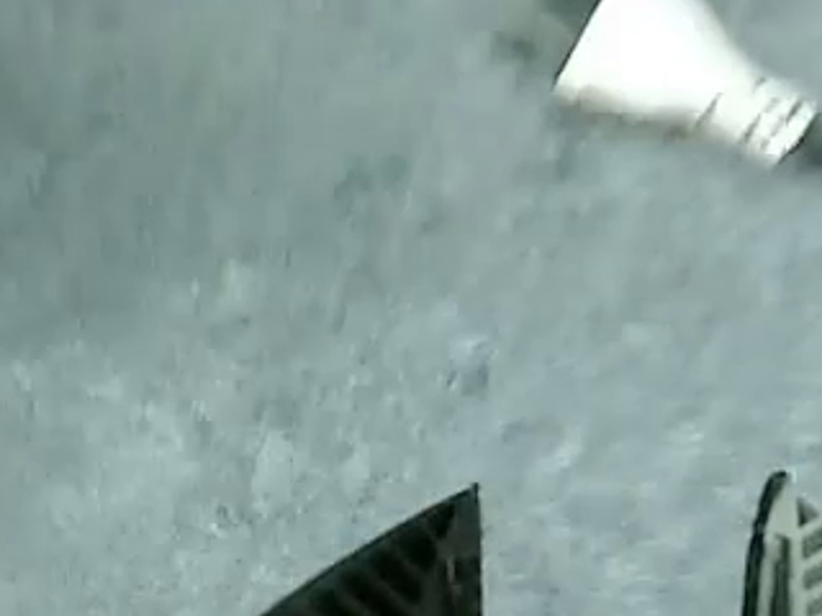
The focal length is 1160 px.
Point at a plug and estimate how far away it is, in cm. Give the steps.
Position in the image: (651, 57)
Edge pixels: (543, 8), (774, 77)
Apparent size = √((774 − 543)² + (77 − 8)²) = 241 px
Physical size ≈ 3.9 cm
Distance = focal length × physical size ÷ apparent size = 1160 × 3.9 ÷ 241 = 18.8 cm
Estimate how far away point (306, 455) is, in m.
0.21
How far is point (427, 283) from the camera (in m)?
0.20
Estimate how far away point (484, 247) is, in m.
0.20
